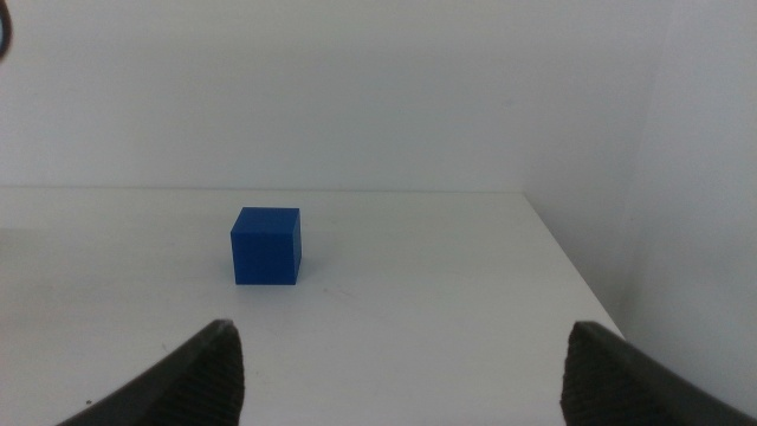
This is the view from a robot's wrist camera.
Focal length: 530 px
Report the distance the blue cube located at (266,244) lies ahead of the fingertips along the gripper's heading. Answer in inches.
12.1 inches
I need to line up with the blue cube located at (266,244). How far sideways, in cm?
Left: 10.1 centimeters
